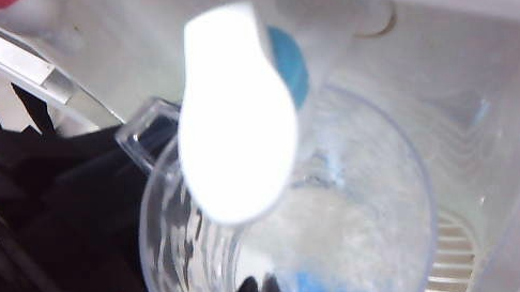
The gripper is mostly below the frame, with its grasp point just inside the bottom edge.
Input: Compute the distance along the gripper's forward axis from the finger tips to the blue tap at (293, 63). [cm] No need to be exact. Write numbers in words.
Output: Four centimetres.
Input: Please estimate the fingertips' distance from the switch. [cm] No need to be exact. Write numbers in words.
Output: Four centimetres.
Input: Where do I need to move, side to side and up and down, to be pointing at the blue tap, in cm? No need to be exact. Write numbers in words.
Output: Right: one centimetre, then up: three centimetres.
